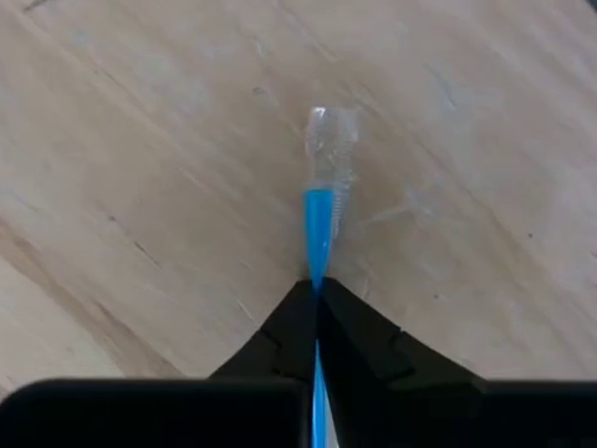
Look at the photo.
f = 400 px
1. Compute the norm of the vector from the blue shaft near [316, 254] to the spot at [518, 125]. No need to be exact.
approximately 51 mm
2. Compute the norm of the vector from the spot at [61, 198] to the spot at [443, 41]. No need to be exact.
approximately 90 mm
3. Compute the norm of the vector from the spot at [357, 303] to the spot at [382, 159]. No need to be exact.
approximately 32 mm
